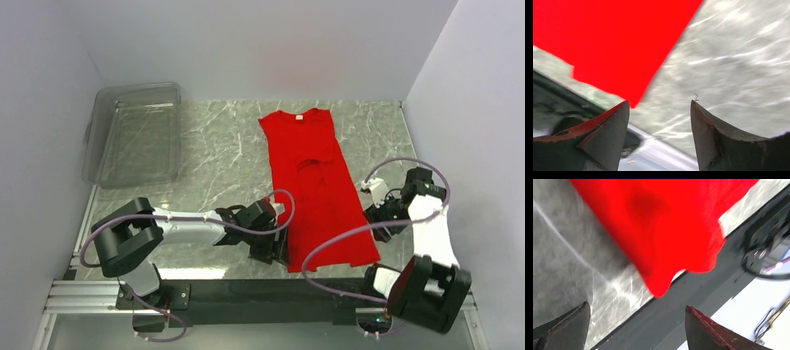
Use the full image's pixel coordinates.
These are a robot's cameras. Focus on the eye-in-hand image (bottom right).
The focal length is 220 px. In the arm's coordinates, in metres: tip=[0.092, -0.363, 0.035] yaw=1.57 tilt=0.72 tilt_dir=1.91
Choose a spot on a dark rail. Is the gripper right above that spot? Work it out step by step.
Dark rail: at (651, 337)
Where the gripper would land: (616, 291)
Offset right in the picture ≈ 0.035 m
Offset up in the picture ≈ -0.082 m
Picture right, in the arm's axes = (cos(yaw), sin(yaw)) = (cos(1.57), sin(1.57)) = (0.001, 1.000)
Picture up, in the arm's axes = (-sin(yaw), cos(yaw)) = (-1.000, 0.001)
Move = offset right × picture right + offset up × picture up = 0.035 × (0.001, 1.000) + (-0.082) × (-1.000, 0.001) = (0.082, 0.035) m
Goal = tip + move = (0.092, -0.363) + (0.082, 0.035) = (0.174, -0.328) m
Length of the move = √(0.082² + 0.035²) = 0.089 m
Lined up (within 0.02 m)? 0.089 ≥ 0.02, so no
